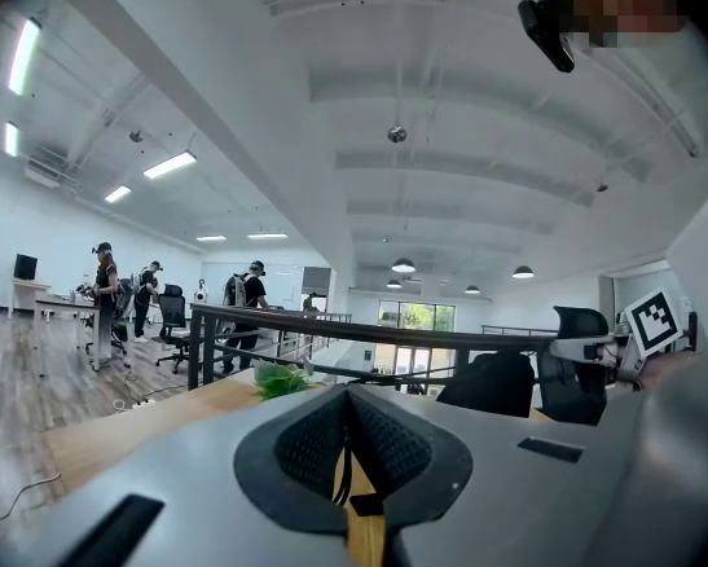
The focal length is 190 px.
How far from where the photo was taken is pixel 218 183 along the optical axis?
310.4 centimetres

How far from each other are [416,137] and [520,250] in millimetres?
4515

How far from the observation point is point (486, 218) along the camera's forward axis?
399.3 cm

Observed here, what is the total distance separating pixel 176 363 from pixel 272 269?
3655 mm

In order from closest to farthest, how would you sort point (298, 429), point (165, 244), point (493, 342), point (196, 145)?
point (298, 429)
point (493, 342)
point (196, 145)
point (165, 244)

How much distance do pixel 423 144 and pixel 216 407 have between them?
3772mm

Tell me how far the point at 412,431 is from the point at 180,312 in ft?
10.956

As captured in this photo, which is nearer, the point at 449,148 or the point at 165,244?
the point at 449,148

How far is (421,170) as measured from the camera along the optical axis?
10.249 ft

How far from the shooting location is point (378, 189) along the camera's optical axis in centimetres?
376.2

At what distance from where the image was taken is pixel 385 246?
18.190 ft

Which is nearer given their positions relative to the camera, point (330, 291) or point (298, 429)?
point (298, 429)

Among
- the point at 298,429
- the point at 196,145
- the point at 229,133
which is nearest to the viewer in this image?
the point at 298,429

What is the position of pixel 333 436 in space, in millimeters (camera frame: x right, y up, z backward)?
(-10, -78, -83)

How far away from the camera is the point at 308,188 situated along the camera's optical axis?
242.9 cm

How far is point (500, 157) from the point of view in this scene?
8.561 feet

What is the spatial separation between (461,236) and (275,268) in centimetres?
517.1

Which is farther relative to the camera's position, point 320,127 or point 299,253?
point 299,253

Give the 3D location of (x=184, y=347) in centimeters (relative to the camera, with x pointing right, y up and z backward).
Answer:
(-247.9, -92.7, -219.9)

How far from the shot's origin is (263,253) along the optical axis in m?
5.436

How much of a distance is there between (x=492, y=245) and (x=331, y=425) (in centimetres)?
610.5

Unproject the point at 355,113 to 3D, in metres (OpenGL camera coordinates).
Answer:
(0.048, 2.353, -2.225)

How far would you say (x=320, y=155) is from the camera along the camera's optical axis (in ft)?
8.416
